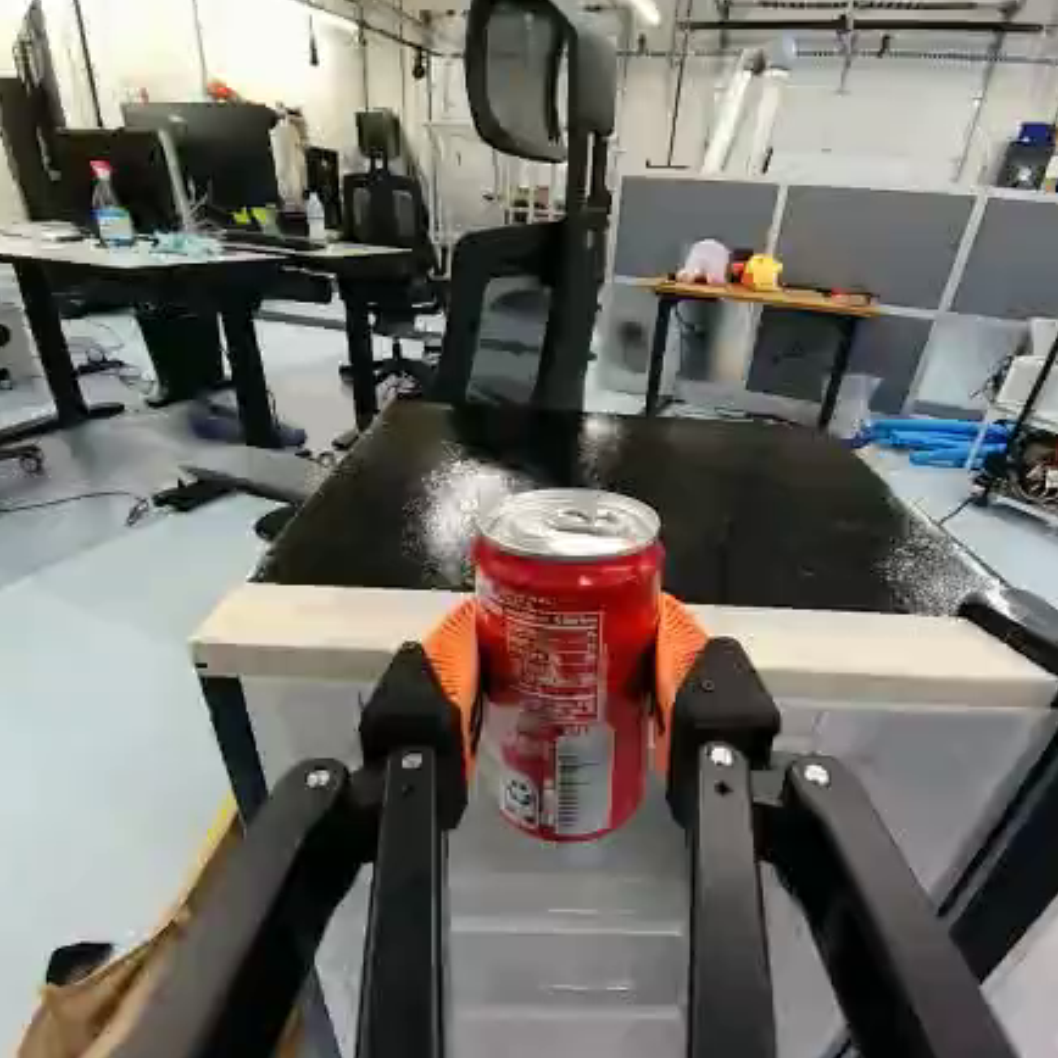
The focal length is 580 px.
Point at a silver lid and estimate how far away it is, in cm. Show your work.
Pixel: (542, 522)
Opposite edges: (481, 525), (659, 525)
Apparent size = 659 - 481 = 178 px
Actual size: about 5.5 cm
Depth = focal length * actual size / apparent size = 580 * 5.5 / 178 = 17.9 cm
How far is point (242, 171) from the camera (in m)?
2.04
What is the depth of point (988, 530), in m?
2.33
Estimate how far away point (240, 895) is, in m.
0.10
